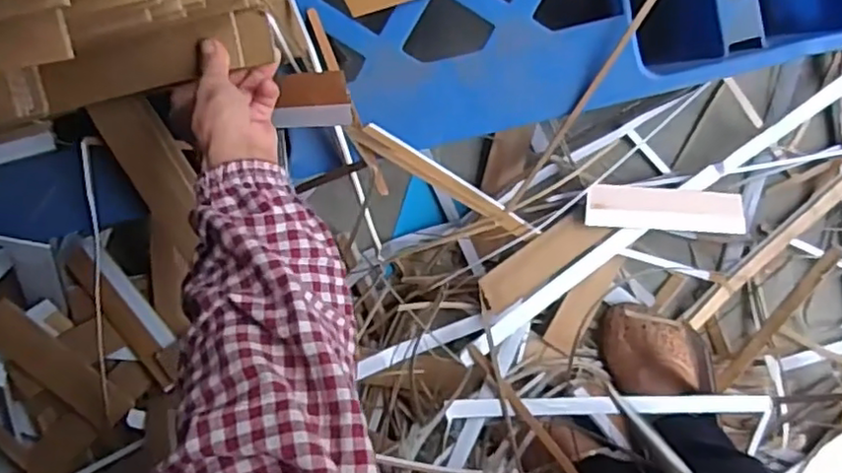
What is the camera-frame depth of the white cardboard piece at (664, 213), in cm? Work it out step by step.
Edges: (585, 205), (744, 215)
Physical size across the line of sight ~ 17.2 cm
Size in pixels = sqrt((744 - 585)**2 + (215 - 205)**2) = 159 px
Focal length ~ 640 px
Distance from the camera = focal length * physical size / size in pixels = 640 * 17.2 / 159 = 69.2 cm
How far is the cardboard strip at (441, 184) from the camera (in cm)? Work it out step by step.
Edges: (350, 126), (531, 233)
Physical size across the line of sight ~ 19.4 cm
Size in pixels = sqrt((531 - 350)**2 + (233 - 126)**2) = 210 px
Distance from the camera = focal length * physical size / size in pixels = 640 * 19.4 / 210 = 59.1 cm
